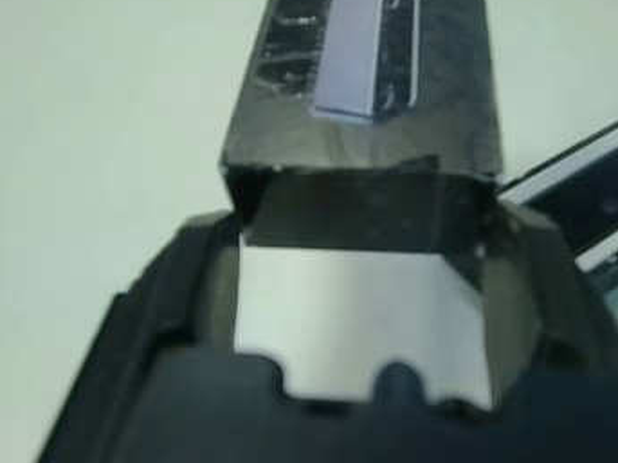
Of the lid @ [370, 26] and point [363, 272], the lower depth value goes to the lid @ [370, 26].
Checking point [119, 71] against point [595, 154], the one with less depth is point [595, 154].
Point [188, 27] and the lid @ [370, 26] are 30.2 centimeters apart.
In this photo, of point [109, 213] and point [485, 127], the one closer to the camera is point [485, 127].
